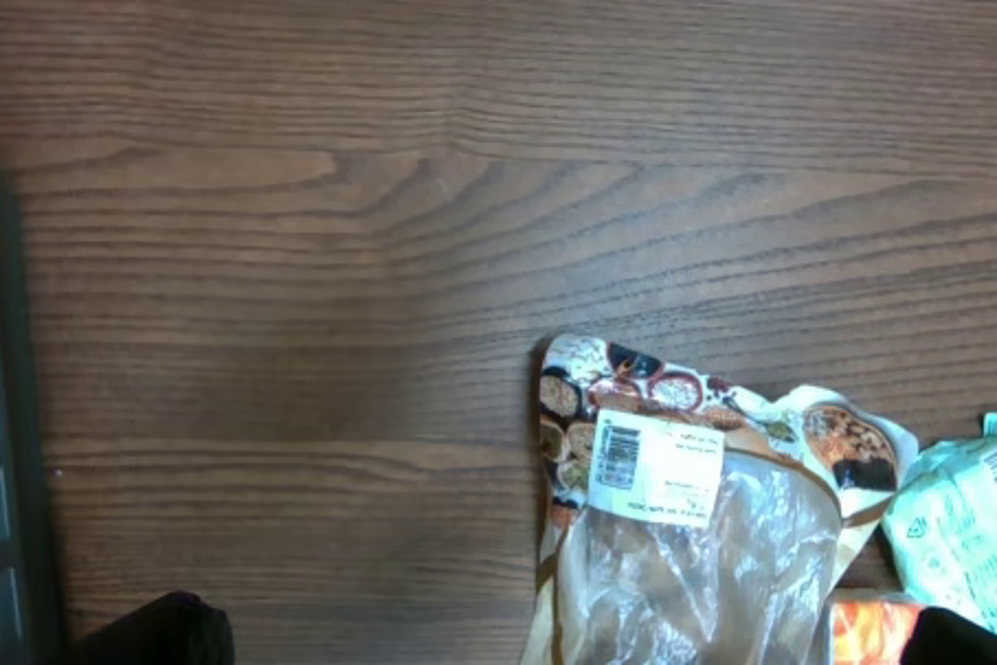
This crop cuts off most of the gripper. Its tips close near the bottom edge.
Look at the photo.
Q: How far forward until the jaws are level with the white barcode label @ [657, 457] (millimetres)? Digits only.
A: 160
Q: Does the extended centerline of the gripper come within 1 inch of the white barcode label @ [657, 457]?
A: no
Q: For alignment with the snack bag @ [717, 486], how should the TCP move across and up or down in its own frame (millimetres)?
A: right 59; down 81
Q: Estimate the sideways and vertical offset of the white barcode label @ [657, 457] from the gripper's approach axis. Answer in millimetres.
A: right 37; down 71
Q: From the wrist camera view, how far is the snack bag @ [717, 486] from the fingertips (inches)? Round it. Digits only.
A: 7
